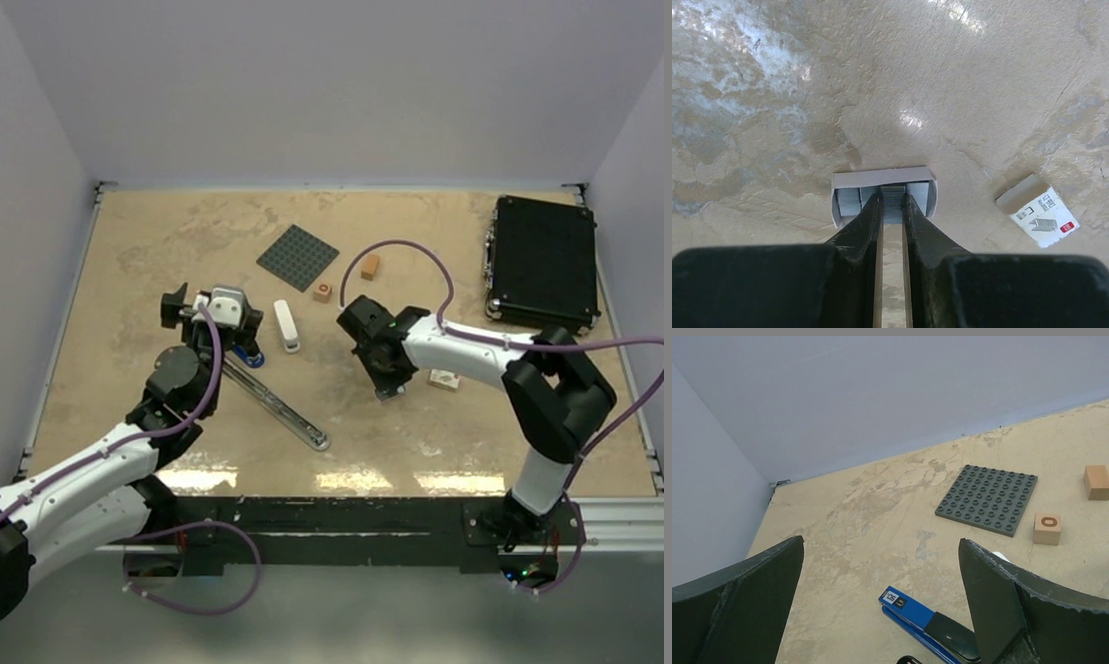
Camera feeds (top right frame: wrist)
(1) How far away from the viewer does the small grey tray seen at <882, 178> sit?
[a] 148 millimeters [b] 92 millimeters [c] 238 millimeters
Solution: a
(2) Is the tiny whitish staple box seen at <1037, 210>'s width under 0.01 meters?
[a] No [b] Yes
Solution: a
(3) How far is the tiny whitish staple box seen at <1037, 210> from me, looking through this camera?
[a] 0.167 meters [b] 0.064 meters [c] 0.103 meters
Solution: a
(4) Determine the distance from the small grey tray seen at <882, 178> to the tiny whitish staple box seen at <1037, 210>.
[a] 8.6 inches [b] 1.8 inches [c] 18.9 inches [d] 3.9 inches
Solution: d
